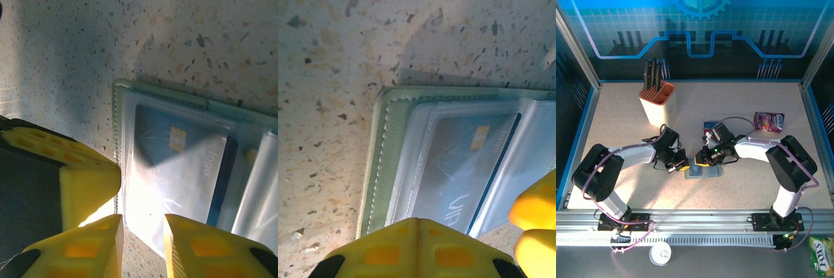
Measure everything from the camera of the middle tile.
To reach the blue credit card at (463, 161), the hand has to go right.
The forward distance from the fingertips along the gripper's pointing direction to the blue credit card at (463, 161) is 0.021m.
